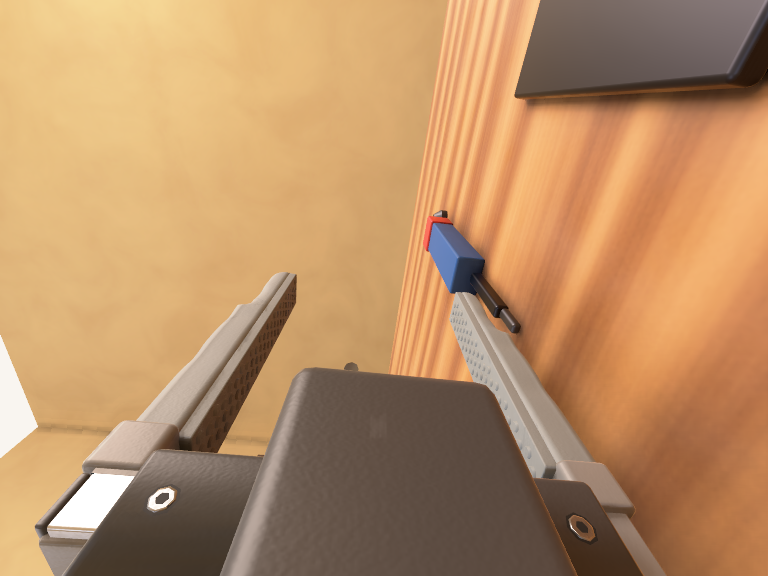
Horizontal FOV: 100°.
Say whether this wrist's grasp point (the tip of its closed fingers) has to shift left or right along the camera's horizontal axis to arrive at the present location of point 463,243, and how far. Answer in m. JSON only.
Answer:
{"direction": "right", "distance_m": 0.066}

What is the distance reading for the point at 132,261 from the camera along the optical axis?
5.633ft

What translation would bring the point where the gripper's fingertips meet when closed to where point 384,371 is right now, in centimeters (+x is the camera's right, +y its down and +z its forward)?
(0.8, 52.5, 188.4)

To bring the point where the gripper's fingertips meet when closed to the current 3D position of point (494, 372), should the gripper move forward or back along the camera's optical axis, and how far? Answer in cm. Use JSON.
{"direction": "back", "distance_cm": 5.8}

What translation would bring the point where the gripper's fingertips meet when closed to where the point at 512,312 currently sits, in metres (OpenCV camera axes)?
(0.074, 0.008, 0.006)

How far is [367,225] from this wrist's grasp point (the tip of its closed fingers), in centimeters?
154.2

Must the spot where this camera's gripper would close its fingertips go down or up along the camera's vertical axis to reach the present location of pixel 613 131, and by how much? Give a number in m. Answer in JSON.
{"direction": "up", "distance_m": 0.060}

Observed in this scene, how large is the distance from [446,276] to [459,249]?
22 millimetres

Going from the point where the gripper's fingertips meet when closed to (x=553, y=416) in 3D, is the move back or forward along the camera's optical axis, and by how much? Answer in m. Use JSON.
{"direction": "back", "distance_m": 0.077}

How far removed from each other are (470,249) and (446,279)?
0.091ft

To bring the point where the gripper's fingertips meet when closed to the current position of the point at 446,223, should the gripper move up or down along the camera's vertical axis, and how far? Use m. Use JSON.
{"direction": "up", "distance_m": 0.066}

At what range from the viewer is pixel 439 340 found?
0.318m

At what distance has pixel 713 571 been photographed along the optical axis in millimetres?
71

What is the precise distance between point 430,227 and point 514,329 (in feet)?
0.552

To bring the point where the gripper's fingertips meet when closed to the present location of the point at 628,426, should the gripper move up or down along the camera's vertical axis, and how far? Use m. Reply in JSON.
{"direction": "down", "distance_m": 0.036}

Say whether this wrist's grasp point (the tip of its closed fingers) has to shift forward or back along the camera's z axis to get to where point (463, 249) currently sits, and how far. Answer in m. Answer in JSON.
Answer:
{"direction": "forward", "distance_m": 0.066}

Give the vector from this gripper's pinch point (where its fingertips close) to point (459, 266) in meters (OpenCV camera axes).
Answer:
(0.056, -0.019, 0.051)

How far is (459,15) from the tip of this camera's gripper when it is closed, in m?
0.394

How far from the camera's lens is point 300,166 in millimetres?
1550

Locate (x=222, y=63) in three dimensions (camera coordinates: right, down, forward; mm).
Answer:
(-687, -955, 1377)
